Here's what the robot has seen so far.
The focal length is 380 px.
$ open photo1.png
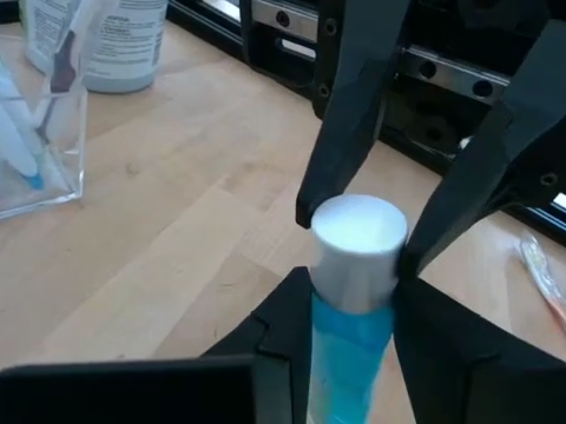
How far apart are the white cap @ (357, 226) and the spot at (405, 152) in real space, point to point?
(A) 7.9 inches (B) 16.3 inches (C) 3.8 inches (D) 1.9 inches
B
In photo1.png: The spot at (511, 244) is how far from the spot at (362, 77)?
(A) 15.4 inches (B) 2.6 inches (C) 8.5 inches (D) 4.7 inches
A
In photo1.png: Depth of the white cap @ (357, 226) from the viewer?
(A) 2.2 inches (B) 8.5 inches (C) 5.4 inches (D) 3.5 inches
D
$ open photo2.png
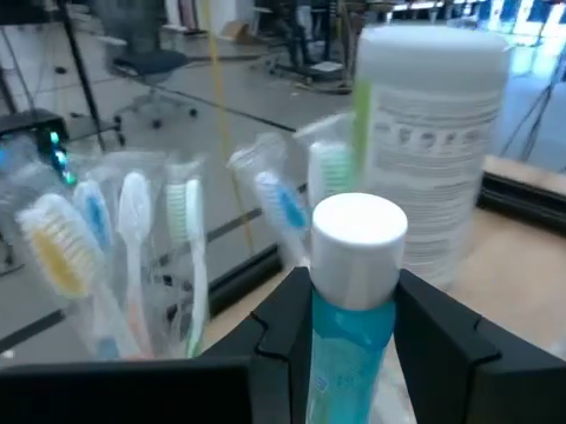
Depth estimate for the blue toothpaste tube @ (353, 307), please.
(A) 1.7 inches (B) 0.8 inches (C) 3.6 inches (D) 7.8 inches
C
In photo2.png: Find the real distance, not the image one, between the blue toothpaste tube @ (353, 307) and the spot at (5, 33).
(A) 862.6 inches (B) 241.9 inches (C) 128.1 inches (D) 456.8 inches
C
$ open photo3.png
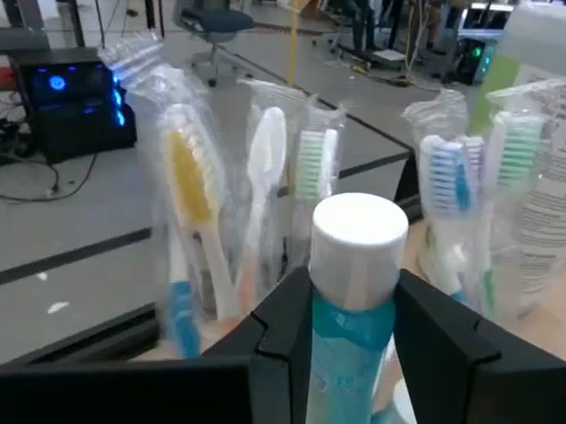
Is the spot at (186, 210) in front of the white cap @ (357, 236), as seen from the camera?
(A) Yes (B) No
B
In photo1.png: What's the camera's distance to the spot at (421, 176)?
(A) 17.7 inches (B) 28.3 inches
A
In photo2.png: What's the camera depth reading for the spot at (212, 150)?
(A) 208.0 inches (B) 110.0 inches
B
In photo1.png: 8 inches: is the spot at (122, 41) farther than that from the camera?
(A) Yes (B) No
A
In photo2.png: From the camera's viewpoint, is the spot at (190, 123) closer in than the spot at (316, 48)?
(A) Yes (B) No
A
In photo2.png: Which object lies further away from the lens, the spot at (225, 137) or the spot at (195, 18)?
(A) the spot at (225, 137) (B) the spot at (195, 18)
B
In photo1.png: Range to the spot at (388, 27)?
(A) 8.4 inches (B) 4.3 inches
B
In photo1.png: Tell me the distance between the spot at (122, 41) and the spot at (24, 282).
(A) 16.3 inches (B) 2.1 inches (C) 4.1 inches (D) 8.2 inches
D
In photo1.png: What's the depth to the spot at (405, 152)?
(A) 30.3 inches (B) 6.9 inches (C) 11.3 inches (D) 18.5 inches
D
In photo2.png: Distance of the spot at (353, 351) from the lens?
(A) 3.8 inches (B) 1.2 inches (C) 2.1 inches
A
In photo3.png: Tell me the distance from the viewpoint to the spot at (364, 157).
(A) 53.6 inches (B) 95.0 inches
B
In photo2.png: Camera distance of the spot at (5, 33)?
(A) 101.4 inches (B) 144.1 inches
A
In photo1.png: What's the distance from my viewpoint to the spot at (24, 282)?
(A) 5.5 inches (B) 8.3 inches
B
